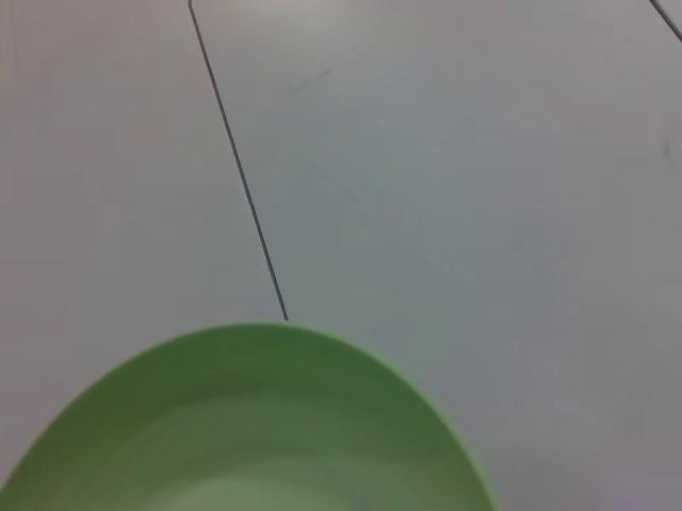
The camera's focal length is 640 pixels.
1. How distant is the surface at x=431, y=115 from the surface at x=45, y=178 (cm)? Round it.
47 cm
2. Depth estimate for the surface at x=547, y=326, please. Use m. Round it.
0.50 m
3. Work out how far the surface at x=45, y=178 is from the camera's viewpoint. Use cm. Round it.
77 cm
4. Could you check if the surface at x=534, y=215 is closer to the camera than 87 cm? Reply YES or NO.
YES
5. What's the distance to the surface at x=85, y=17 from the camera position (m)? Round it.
0.82 m
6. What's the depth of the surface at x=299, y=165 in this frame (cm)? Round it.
63 cm
